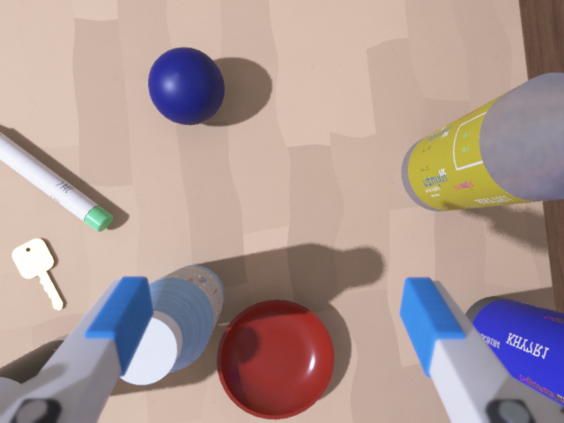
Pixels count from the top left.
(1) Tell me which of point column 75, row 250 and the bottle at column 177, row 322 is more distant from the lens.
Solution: point column 75, row 250
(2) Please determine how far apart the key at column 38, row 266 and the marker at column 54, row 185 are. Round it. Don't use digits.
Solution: seven centimetres
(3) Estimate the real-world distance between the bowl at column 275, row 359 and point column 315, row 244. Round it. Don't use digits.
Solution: ten centimetres
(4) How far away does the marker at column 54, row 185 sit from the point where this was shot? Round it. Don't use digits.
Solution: twenty-nine centimetres
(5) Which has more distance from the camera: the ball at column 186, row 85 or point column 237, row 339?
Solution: point column 237, row 339
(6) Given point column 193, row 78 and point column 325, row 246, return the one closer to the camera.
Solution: point column 193, row 78
